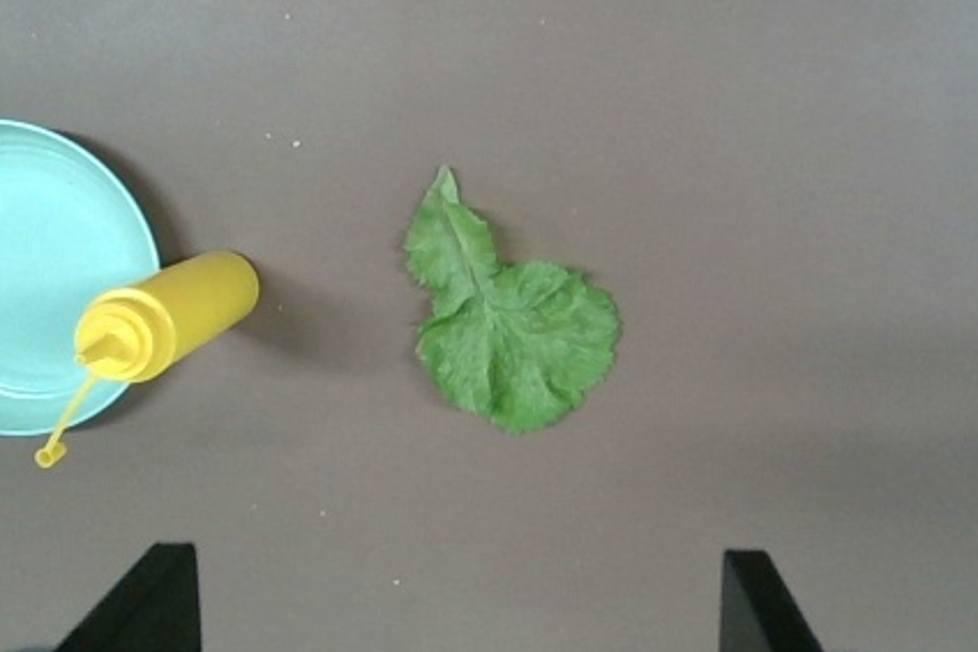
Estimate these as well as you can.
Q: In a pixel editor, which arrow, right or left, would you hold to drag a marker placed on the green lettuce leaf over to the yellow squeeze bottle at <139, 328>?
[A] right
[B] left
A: B
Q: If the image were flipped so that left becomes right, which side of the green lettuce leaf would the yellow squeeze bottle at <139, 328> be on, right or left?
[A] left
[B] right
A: B
